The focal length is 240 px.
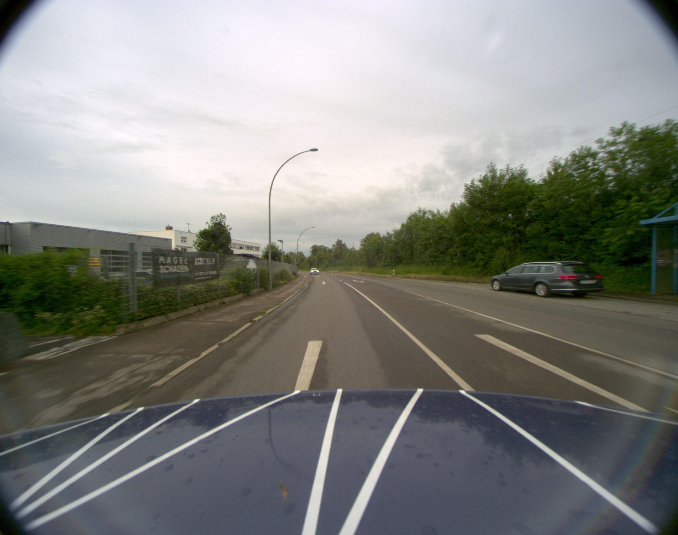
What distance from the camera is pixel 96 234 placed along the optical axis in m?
27.8

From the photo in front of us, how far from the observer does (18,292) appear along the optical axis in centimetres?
537

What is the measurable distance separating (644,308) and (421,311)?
7228 mm

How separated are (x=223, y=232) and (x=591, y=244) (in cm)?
2159

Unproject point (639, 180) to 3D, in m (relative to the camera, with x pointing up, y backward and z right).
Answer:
(3.79, -10.12, 12.73)

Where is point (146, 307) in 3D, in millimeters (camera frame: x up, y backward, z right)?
(-963, -6122, -4976)

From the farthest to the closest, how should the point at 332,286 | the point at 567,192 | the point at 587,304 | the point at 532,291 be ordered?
the point at 332,286, the point at 567,192, the point at 532,291, the point at 587,304

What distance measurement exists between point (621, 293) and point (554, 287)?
12.4 ft

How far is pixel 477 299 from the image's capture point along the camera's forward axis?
11.0m

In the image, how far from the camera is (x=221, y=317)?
8179 millimetres

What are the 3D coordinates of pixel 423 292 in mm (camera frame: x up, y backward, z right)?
(-1350, -14026, 4920)

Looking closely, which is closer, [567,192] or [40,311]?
[40,311]

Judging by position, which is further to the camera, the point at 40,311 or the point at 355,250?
the point at 355,250

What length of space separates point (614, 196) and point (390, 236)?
1082 inches

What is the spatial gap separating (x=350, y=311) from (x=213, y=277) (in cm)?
550

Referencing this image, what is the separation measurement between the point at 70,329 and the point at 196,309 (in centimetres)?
303

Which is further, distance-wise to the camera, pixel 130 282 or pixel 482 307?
pixel 482 307

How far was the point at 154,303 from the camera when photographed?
250 inches

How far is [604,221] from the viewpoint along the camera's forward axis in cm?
1250

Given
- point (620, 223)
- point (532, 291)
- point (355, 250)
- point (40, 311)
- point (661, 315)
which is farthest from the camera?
point (355, 250)

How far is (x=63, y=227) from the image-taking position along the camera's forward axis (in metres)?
25.0

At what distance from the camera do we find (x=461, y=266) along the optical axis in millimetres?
23796

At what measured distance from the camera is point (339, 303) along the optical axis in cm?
1117
